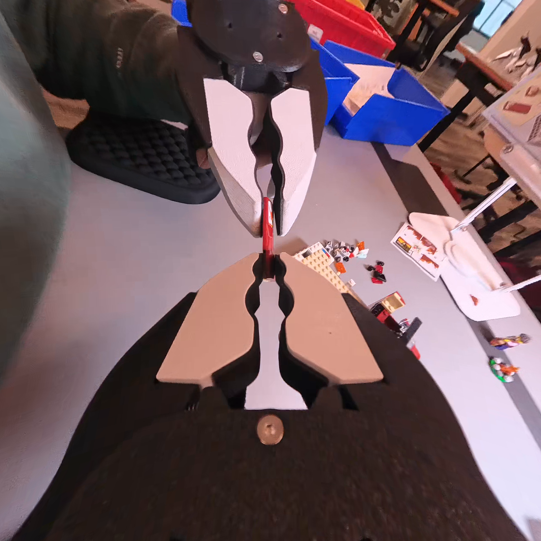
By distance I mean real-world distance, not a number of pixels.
Going straight from the spot at pixel column 449, row 312 to the spot at pixel column 23, row 36 covers 61 cm.
For the spot at pixel column 204, row 77 versus the spot at pixel column 524, row 75, closer to the camera is the spot at pixel column 204, row 77.
Comparing how far the spot at pixel column 287, row 380 and the spot at pixel column 449, row 312 are from the camera, the nearer is the spot at pixel column 287, row 380.
The depth at the spot at pixel column 23, row 36 is 22 cm.
Seen from the camera, of the spot at pixel column 522, row 158 and the spot at pixel column 261, row 209 the further one is the spot at pixel column 522, row 158.
The straight-line distance between the spot at pixel column 524, row 75 and the spot at pixel column 287, row 380 is 278 cm.
